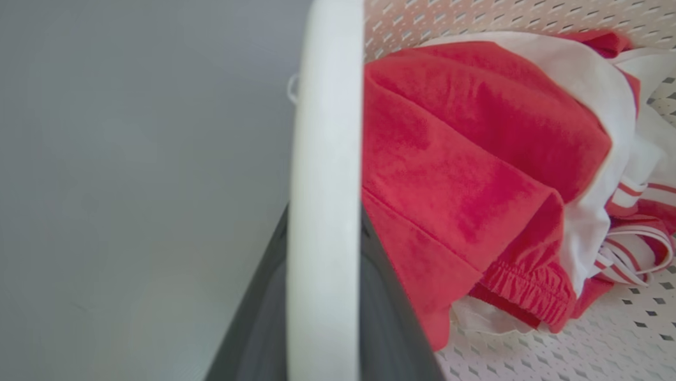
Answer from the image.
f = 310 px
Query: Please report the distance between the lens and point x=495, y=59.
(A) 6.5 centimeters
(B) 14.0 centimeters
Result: (B) 14.0 centimeters
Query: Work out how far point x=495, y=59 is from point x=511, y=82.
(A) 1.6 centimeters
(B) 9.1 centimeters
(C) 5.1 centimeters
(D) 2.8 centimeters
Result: (A) 1.6 centimeters
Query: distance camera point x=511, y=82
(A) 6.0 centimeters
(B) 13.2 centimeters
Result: (B) 13.2 centimeters
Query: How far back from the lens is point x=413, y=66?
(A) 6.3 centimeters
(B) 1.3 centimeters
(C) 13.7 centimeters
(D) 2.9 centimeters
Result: (C) 13.7 centimeters
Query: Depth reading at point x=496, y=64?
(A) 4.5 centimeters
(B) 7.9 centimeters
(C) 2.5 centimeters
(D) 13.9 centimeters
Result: (D) 13.9 centimeters
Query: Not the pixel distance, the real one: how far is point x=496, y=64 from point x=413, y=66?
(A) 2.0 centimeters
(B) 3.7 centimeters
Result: (B) 3.7 centimeters
